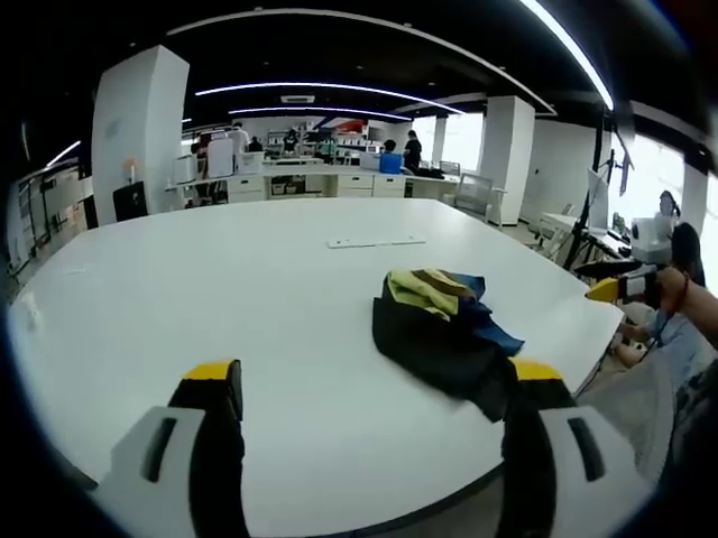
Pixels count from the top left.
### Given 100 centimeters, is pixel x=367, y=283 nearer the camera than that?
yes

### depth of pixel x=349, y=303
40.5 centimeters

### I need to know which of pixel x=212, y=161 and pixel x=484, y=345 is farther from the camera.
pixel x=212, y=161

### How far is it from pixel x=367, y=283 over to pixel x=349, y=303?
7.8 centimeters

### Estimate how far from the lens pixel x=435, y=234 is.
77.2 centimeters

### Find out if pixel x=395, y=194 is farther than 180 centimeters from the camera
yes

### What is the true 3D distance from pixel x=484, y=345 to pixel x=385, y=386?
15.8 centimeters

